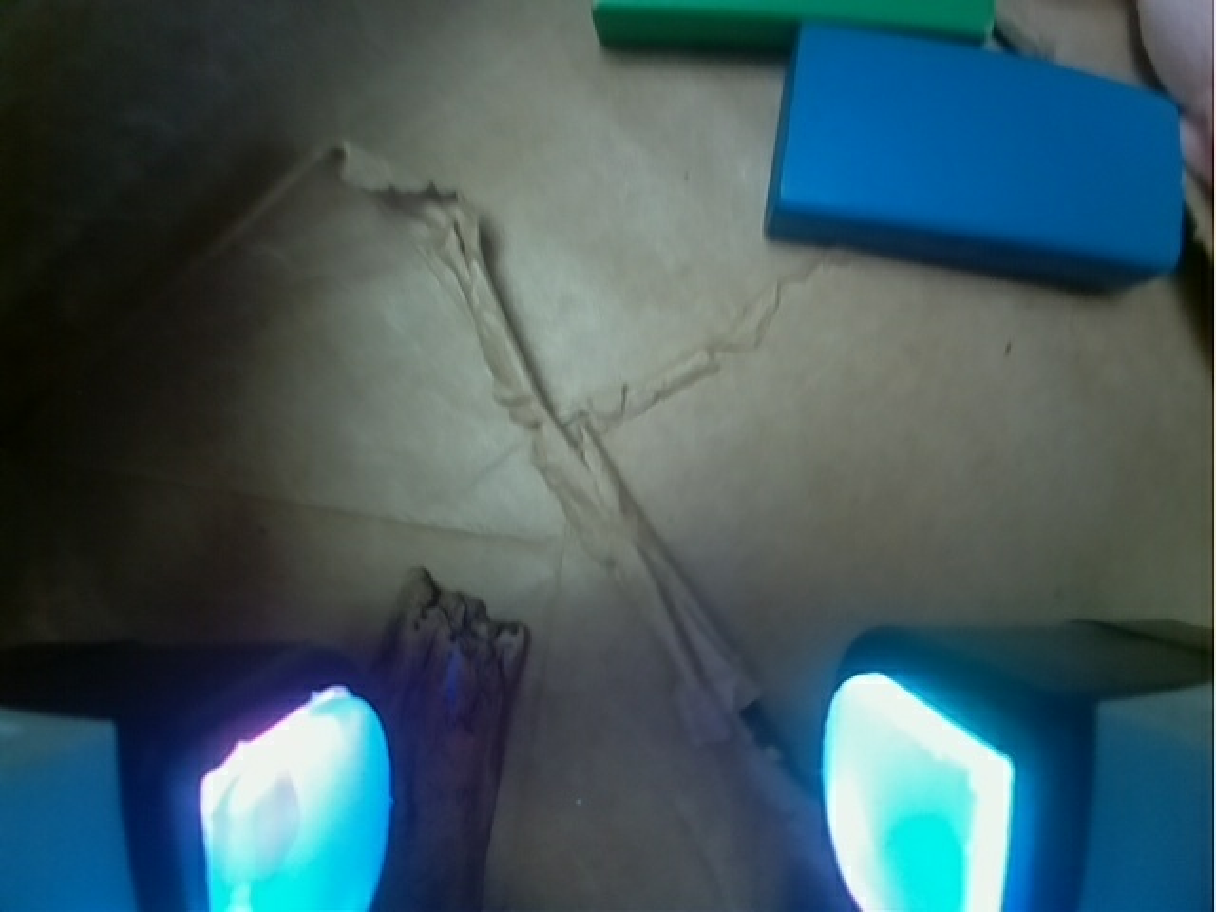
**Question:** I need the width of the blue block. No need to be exact.
**Answer:** 32 millimeters

**Question:** What's the length of the vector from the blue block at [975, 152] to the wood chip at [451, 732]? No need to be exact.
**Answer:** 122 millimeters

**Question:** What's the range from the camera to the wood chip? No need to be exact.
**Answer:** 105 millimeters

